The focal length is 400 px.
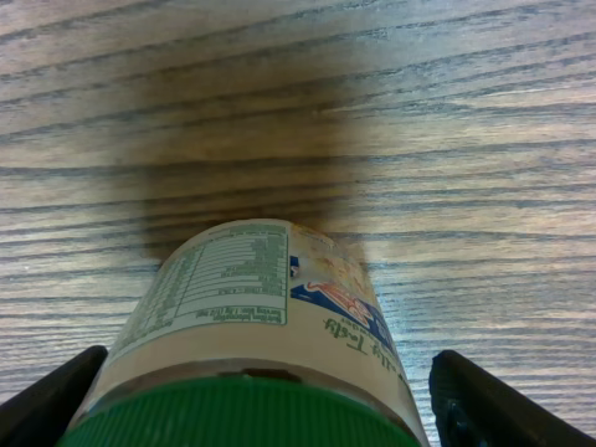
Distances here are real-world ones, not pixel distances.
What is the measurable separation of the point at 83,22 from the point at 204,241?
60 millimetres

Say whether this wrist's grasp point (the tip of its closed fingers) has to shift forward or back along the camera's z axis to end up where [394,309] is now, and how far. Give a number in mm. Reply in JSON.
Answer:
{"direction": "forward", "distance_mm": 31}

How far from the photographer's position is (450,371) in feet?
0.28

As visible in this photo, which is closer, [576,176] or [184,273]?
[184,273]

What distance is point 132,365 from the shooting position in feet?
0.21

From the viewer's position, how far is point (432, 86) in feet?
0.33

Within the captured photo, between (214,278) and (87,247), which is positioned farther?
(87,247)

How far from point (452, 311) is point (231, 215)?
74mm

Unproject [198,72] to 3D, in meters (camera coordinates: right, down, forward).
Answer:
(-0.025, -0.037, 0.098)

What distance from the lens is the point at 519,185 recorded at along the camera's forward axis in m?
0.11

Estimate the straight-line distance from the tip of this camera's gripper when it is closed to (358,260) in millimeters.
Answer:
40

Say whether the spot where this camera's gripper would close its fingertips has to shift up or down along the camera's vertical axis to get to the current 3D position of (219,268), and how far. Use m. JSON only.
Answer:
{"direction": "up", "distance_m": 0.025}

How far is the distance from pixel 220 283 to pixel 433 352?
0.08 m

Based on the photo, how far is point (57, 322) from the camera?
0.12 metres

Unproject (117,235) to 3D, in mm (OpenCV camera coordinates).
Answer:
(-52, 3, 114)

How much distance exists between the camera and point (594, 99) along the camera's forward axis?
103mm

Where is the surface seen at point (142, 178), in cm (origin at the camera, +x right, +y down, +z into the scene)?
(-4.2, -1.2, 10.8)

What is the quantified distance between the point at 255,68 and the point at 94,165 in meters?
0.05

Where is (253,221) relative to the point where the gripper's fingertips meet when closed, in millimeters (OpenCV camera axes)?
(-9, -35, 16)

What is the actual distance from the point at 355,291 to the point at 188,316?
3.9cm

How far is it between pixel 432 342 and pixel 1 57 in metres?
0.14

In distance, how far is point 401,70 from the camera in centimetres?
9.9

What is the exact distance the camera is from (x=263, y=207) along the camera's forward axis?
0.366ft

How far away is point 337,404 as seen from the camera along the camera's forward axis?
0.06 metres

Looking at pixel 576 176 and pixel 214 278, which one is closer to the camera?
pixel 214 278
